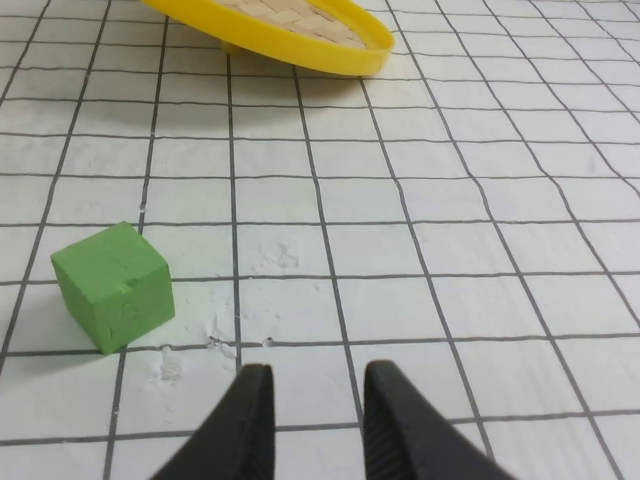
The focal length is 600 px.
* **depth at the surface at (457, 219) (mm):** 337
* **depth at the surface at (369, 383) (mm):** 109
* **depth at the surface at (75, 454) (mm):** 215
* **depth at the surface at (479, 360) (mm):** 267
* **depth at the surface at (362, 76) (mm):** 447
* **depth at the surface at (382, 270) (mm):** 301
